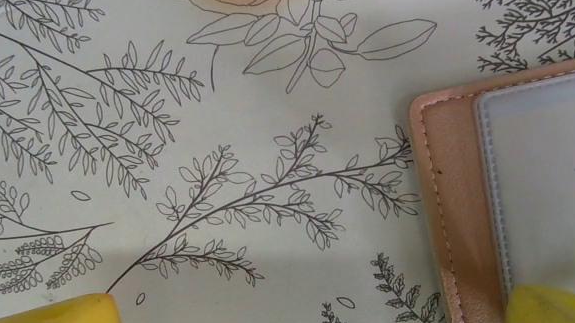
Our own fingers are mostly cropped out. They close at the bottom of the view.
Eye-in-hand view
| gripper line to the card holder at pixel x=448, y=136, vertical (wrist cam) (m; count down as positive) | -0.036 |
| forward distance from the jaw tips along the approach axis to the card holder at pixel x=448, y=136 (m) | 0.023 |
| the card holder at pixel x=448, y=136 side-to-side offset from the fingertips (m; count right as positive) | +0.035 |
